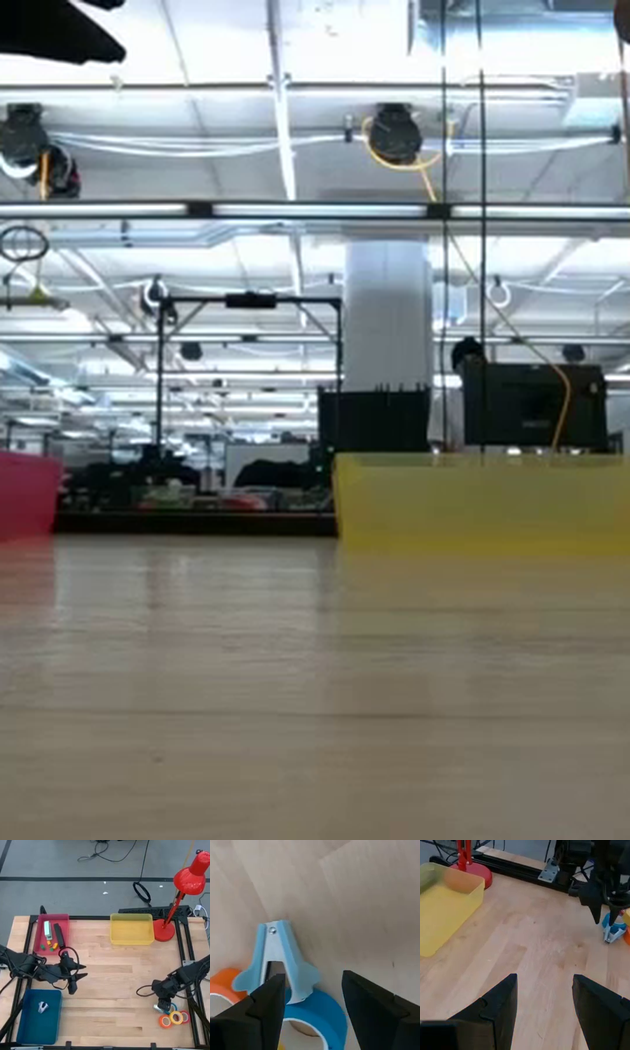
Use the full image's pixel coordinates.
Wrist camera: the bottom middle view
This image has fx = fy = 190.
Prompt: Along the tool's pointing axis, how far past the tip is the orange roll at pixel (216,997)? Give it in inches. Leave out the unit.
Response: 1.7

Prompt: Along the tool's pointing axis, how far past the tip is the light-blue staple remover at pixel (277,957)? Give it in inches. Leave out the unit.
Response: 0.7

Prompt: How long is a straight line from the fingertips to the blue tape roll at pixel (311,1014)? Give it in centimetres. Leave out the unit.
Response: 3.0

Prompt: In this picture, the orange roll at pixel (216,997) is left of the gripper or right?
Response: left

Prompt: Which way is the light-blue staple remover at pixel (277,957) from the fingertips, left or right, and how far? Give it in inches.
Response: left: 0.9

